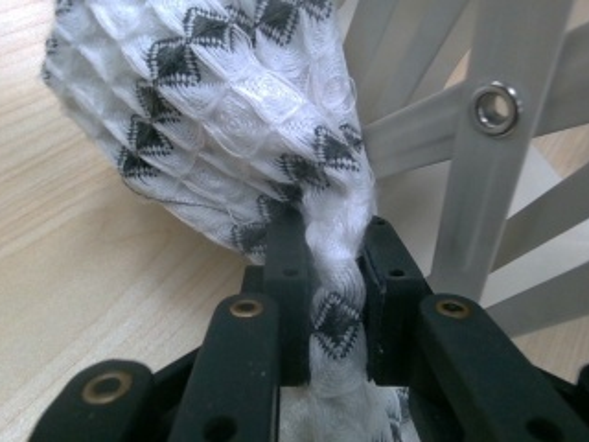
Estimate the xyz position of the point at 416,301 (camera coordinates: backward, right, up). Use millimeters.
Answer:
(-77, 24, -15)

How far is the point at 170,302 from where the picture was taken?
0.449 ft

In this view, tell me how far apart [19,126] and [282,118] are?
12.7cm

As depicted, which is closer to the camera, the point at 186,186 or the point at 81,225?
the point at 186,186

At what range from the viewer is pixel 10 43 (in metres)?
0.17

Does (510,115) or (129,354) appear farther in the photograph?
(129,354)

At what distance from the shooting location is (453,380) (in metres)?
0.06

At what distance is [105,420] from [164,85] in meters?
0.06

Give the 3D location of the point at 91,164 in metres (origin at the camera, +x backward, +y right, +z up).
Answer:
(-0.154, -0.079, 0.022)

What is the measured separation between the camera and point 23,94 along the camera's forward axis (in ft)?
0.53

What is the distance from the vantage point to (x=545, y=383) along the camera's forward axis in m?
0.05

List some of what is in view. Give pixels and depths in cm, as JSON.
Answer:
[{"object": "white cloth", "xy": [221, 111], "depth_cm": 8.5}]

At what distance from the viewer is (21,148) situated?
0.15 meters

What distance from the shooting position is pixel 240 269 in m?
0.15

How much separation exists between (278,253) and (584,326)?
0.16 m

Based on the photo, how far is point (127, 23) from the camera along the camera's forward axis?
0.280ft

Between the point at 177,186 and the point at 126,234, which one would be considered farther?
the point at 126,234

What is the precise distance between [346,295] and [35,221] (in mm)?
117
